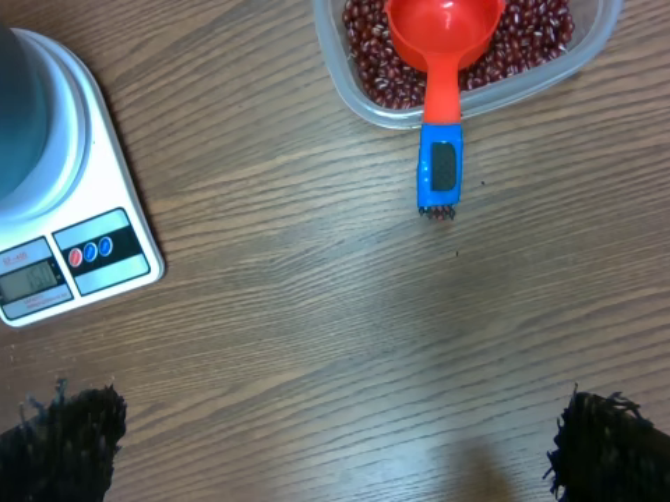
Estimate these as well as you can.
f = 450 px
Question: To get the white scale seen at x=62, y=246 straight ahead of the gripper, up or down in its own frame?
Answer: Down.

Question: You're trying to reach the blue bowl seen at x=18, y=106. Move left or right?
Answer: Left.

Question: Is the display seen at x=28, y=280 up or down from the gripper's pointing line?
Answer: Down.

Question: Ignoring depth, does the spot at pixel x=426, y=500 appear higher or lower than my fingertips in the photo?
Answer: Lower.

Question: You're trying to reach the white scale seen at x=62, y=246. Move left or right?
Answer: Left.

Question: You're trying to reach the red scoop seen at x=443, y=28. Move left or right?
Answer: Right.

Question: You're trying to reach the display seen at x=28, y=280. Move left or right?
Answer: Left.

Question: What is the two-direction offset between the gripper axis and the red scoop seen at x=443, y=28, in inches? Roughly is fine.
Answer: Right: 2in; up: 3in.

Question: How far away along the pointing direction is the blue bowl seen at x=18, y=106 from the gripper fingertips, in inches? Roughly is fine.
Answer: Roughly 9in.

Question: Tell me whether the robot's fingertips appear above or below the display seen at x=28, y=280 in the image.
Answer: Below.

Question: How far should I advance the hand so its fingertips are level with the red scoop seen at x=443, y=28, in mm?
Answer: Roughly 229mm.

